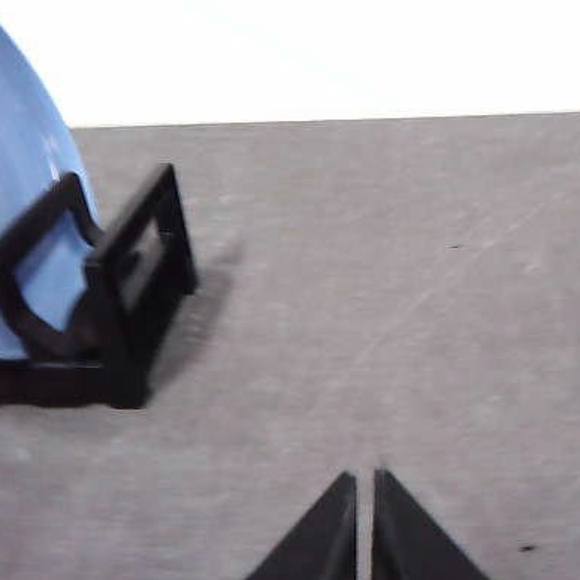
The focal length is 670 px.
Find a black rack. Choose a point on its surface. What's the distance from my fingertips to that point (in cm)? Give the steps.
Where the fingertips would meet: pixel (367, 494), depth ≈ 12.3 cm
Black rack: pixel (96, 361), depth ≈ 32.1 cm
Ahead = object depth - fingertip depth = 32.1 - 12.3 = 19.8 cm
Right of the fingertips ≈ -12.7 cm
Down from the fingertips ≈ -1.6 cm
Distance = √(ahead² + right² + down²) = √(19.8² + (-12.7)² + (-1.6)²) = 23.6 cm
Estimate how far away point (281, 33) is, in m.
0.651
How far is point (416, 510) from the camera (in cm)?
10.4
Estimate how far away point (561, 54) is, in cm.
66.3
